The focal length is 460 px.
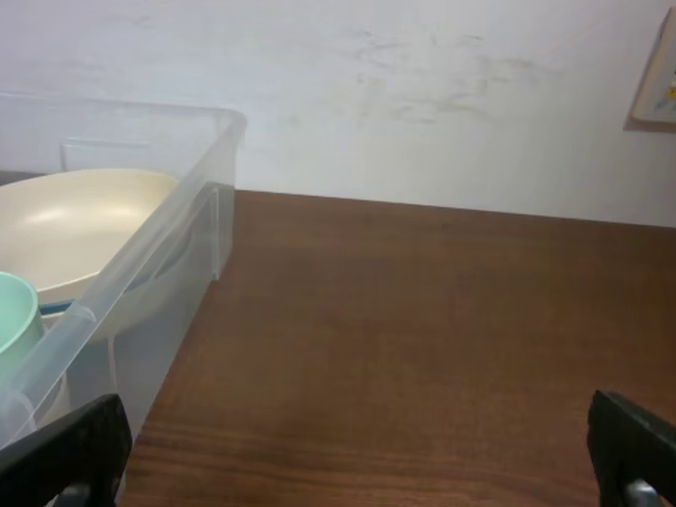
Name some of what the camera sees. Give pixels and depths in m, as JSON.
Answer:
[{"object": "container", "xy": [169, 211], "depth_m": 0.258}]

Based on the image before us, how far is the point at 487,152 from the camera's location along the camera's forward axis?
58.6 centimetres

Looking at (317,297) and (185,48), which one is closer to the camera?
(317,297)

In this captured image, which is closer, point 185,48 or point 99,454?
point 99,454

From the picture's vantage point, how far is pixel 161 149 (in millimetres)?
432

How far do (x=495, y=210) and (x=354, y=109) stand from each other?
236mm

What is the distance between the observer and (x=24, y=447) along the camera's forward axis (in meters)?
0.072

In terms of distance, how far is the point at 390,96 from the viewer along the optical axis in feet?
1.835

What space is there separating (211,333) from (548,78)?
0.478 metres

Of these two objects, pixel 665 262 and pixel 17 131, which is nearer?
pixel 17 131

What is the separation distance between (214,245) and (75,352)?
25.0 centimetres

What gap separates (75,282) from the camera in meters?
0.282

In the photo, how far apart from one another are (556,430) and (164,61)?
1.843 feet

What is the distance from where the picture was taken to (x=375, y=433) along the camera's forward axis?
11.64 inches

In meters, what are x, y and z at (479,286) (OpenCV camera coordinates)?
(0.142, 0.033, 0.454)

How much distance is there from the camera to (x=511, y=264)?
498mm

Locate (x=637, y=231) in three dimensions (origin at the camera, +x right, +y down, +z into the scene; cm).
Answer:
(40.0, -2.9, 59.7)

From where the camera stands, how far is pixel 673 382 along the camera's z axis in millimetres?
352
